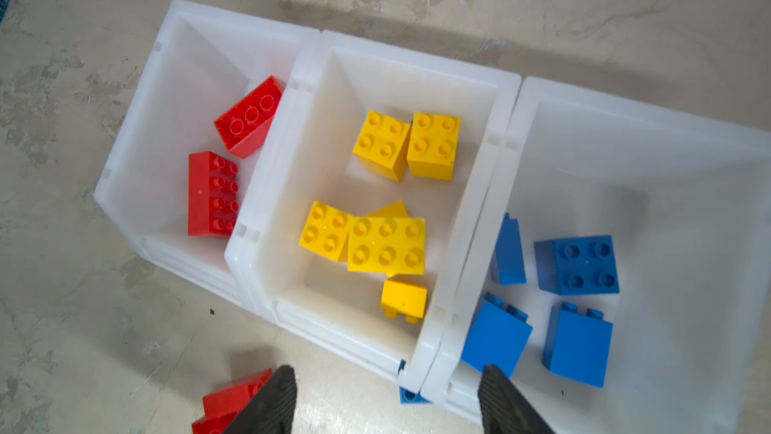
What advance is still needed to bring the fingertips level with the red lego at pixel (x=212, y=189)? Answer: About 16.5 cm.
Where does the red lego at pixel (x=212, y=189) sit laterally compared with the fingertips? Answer: For the red lego at pixel (x=212, y=189): 14.2 cm left.
If the end effector travels 4 cm straight along where it's pointed, does it stop short of the blue lego brick at pixel (x=576, y=261)? Yes or no? Answer: yes
Is the blue lego brick at pixel (x=576, y=261) on the gripper's right or left side? Answer: Hmm, right.
